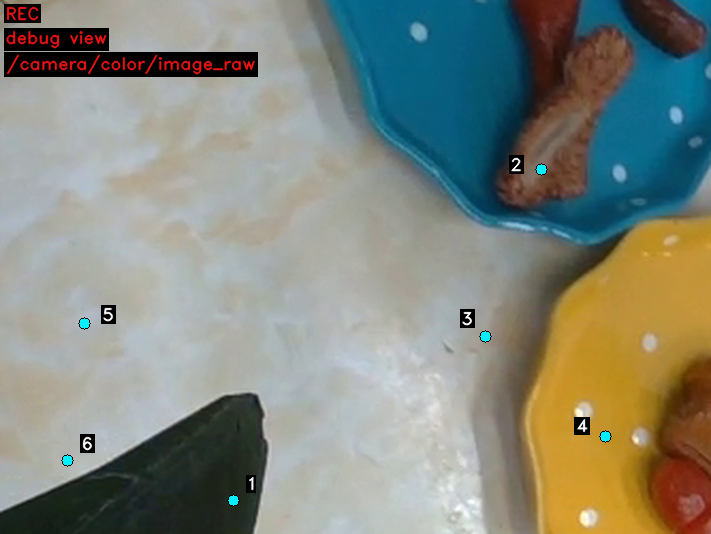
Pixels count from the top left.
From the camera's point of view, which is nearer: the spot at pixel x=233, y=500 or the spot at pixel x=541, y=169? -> spot at pixel x=233, y=500
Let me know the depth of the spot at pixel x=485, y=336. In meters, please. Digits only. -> 0.374
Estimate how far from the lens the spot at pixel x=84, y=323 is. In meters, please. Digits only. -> 0.327
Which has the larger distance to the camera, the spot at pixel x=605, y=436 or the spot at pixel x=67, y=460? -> spot at pixel x=605, y=436
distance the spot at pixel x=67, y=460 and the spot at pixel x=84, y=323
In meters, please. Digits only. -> 0.046
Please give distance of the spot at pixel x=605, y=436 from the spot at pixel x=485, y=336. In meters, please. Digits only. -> 0.067
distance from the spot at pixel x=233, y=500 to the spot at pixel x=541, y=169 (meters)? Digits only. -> 0.249
